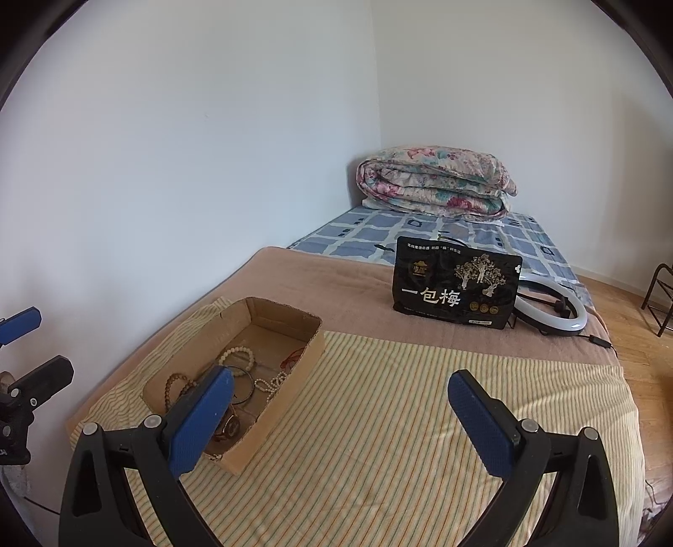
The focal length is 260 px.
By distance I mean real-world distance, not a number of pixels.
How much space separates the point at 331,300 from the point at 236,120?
1.731 ft

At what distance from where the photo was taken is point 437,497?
201mm

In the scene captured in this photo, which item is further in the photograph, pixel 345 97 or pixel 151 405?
pixel 345 97

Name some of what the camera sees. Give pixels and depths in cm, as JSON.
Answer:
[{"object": "black snack bag", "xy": [457, 290], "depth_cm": 43.4}]

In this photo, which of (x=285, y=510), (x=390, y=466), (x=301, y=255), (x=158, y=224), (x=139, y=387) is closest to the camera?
(x=285, y=510)

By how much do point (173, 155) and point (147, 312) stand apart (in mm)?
342

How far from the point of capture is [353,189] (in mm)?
1238

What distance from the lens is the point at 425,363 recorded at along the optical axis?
14.77 inches

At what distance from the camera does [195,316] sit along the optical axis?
501 millimetres

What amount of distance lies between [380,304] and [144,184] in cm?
54.8

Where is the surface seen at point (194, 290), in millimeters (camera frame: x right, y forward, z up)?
(-349, 560, 3)

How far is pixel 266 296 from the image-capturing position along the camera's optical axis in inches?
22.05

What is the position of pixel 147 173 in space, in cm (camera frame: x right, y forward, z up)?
(-38.1, 37.1, 23.8)

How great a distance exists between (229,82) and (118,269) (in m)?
0.52

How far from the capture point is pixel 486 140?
1.15m

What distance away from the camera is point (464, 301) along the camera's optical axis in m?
0.43

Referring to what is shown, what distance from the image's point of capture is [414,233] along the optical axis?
2.910 ft

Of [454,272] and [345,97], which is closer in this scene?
[454,272]
